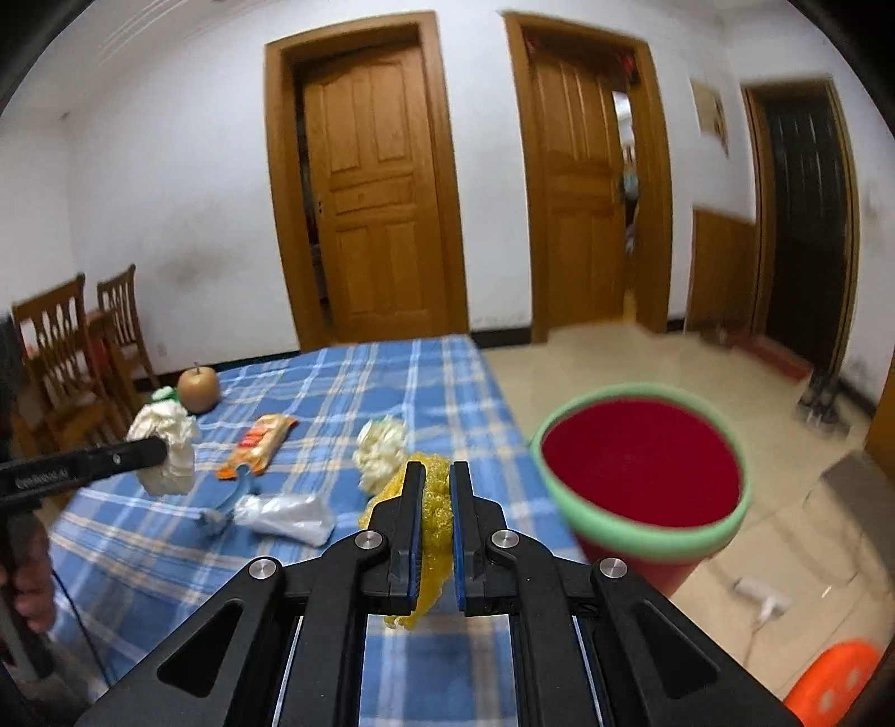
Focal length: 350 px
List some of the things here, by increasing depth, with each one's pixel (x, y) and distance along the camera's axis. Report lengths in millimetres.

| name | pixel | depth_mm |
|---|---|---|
| clear plastic wrapper | [307, 519] | 212 |
| blue plastic object | [213, 522] | 217 |
| orange snack package | [257, 447] | 296 |
| red trash bin | [650, 477] | 388 |
| brown apple | [198, 387] | 389 |
| wooden door | [369, 140] | 1623 |
| wooden door | [579, 140] | 1655 |

